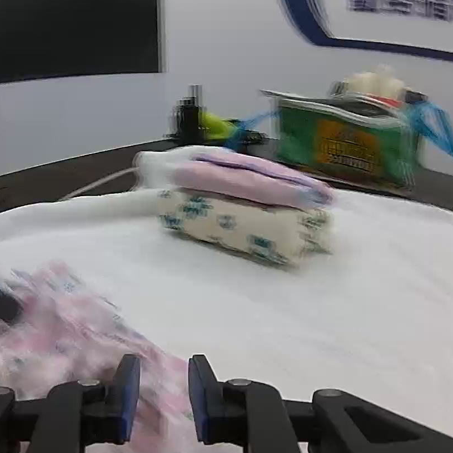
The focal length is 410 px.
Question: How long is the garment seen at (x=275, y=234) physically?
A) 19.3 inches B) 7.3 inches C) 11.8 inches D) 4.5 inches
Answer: B)

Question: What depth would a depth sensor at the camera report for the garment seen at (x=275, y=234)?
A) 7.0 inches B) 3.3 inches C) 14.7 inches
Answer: C)

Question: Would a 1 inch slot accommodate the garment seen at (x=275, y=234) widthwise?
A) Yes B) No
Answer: B)

